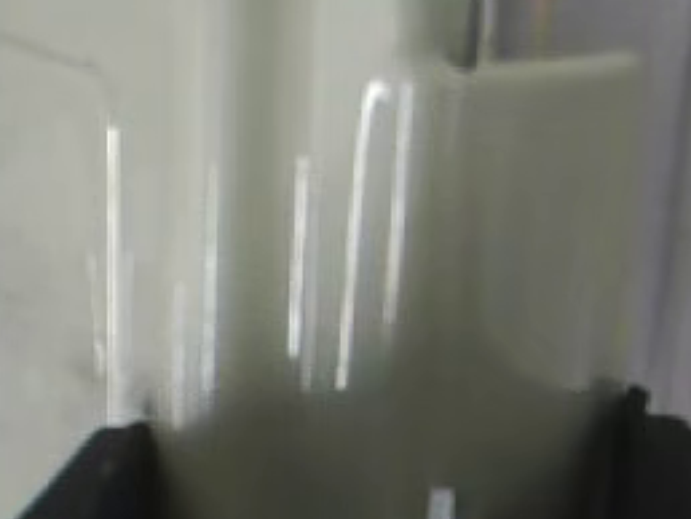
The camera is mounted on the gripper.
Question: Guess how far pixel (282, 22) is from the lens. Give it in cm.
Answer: 10.5 cm.

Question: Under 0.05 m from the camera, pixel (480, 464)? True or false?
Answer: False.

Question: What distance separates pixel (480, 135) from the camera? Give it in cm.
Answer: 9.6 cm.

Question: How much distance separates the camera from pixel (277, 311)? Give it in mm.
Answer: 108 mm.

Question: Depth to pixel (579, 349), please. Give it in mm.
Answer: 106 mm.

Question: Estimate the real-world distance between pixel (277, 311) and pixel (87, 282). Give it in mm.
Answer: 28 mm.

